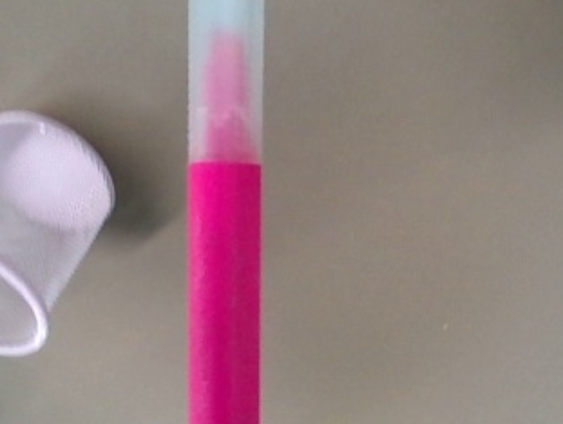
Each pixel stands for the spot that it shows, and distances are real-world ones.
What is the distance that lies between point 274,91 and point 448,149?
84 millimetres

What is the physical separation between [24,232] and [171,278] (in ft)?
0.388

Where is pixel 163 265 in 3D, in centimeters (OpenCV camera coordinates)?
(-7.3, 3.4, 43.5)

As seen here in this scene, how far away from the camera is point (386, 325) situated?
0.420 metres

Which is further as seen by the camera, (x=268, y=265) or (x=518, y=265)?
(x=268, y=265)

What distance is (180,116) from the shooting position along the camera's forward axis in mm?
355

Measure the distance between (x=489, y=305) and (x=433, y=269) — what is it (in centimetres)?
4.0

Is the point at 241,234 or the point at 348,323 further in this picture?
the point at 348,323

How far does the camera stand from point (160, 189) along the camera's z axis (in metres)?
0.392

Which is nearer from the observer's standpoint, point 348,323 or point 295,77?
point 295,77

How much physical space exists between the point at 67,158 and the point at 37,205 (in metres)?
0.031

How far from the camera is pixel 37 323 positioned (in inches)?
13.31

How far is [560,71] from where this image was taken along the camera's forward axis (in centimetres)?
29.0

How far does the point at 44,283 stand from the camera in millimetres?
340

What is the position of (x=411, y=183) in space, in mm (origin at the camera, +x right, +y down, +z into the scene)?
(63, -13, 345)

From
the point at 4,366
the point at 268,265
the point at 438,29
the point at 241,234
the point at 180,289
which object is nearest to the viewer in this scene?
the point at 241,234

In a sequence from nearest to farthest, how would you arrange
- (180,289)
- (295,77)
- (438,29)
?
(438,29) < (295,77) < (180,289)

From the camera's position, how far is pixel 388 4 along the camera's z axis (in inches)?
11.44

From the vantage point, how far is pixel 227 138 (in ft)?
0.445

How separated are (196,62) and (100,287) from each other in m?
0.353

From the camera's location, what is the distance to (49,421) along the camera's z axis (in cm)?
63.3

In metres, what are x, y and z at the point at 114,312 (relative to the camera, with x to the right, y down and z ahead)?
(-0.117, 0.071, 0.485)

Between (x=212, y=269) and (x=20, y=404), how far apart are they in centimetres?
56.8
